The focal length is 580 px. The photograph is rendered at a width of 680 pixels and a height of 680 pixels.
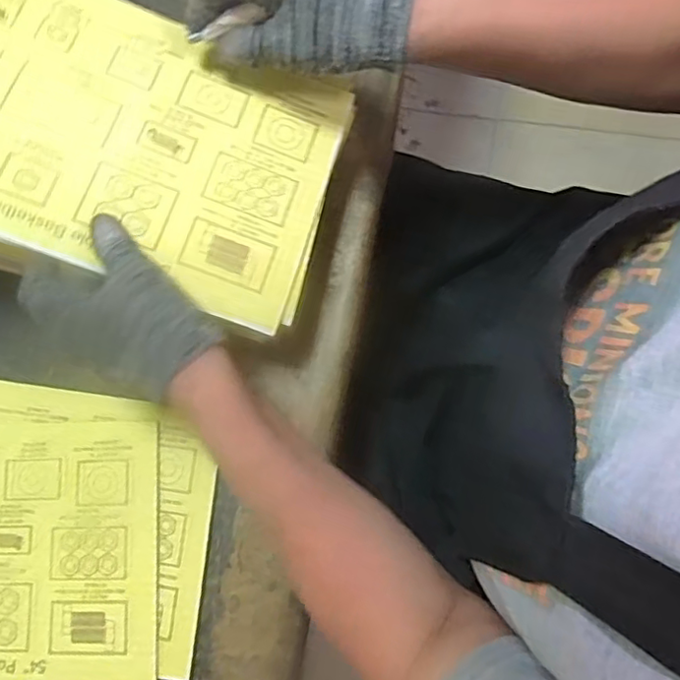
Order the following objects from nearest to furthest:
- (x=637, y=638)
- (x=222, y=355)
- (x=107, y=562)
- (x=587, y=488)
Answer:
1. (x=637, y=638)
2. (x=587, y=488)
3. (x=222, y=355)
4. (x=107, y=562)

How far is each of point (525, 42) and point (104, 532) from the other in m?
0.42

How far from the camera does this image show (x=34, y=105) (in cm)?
33.7

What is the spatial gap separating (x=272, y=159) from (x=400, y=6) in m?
0.12

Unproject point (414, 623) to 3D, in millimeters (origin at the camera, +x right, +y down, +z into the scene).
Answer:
(36, 144, 317)

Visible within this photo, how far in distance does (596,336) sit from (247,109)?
0.26m

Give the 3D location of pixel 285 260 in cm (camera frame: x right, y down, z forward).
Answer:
(-3.7, -5.3, 37.4)

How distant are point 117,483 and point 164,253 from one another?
176 mm

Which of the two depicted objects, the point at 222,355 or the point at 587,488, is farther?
the point at 222,355

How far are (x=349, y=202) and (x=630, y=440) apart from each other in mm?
273

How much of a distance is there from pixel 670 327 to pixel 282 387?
0.833 ft

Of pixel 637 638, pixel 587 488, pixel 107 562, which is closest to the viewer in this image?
pixel 637 638

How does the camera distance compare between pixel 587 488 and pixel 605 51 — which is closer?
pixel 587 488

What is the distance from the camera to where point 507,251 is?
19.88 inches

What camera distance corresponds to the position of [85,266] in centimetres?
33.5

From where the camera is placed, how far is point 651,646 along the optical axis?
0.20 meters

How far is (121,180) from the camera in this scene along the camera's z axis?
1.146ft

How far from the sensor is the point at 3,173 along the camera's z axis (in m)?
0.33

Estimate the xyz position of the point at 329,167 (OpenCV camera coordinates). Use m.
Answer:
(-0.010, -0.119, 0.390)

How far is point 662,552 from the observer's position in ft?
0.67

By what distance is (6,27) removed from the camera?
1.108ft

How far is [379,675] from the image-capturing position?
310 millimetres

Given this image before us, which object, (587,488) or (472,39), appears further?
(472,39)
